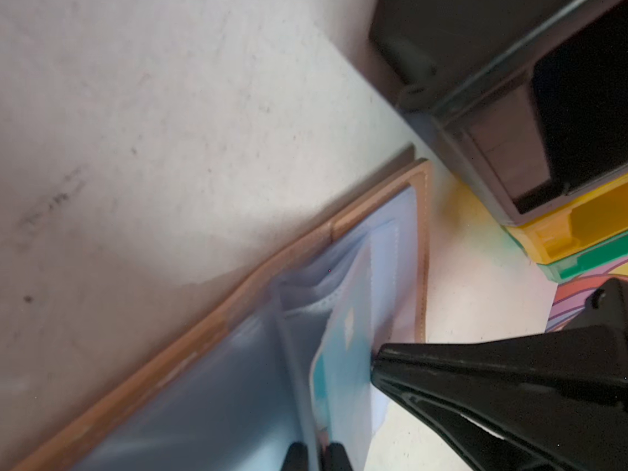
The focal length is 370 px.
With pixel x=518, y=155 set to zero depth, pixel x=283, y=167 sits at -2.5 cm.
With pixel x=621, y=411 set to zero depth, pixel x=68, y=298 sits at -4.6 cm.
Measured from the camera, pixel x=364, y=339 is 13.1 cm away.
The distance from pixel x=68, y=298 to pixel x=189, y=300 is 2.4 cm.
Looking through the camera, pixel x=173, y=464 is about 8.1 cm away.
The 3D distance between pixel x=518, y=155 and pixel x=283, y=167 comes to 7.8 cm.
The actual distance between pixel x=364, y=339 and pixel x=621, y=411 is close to 8.1 cm.
